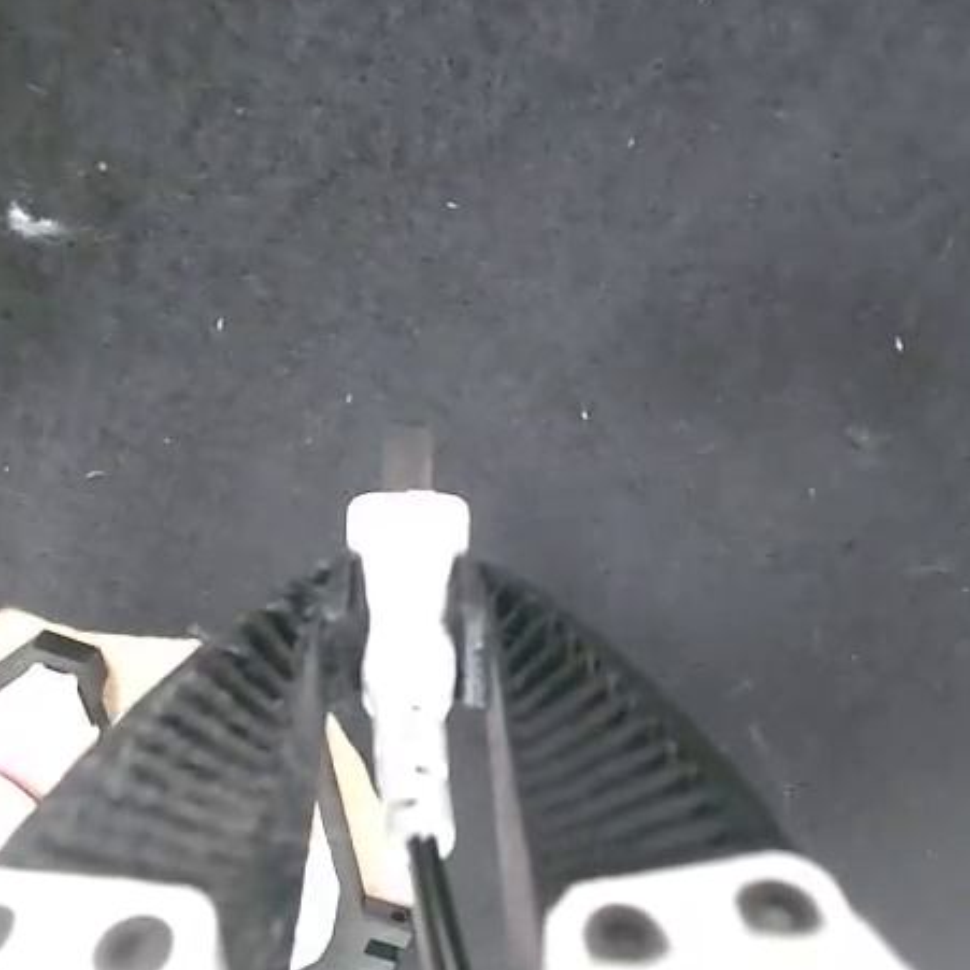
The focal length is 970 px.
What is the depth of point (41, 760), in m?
0.23
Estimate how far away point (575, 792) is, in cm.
8.9
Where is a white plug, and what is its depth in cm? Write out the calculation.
Pixel: (405, 543)
Opposite edges: (408, 491), (408, 837)
Size in pixels = 837 − 491 = 346 px
Real size ≈ 4.3 cm
Distance from the camera = focal length × real size / size in pixels = 970 × 4.3 / 346 = 12.1 cm
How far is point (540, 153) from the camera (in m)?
0.16
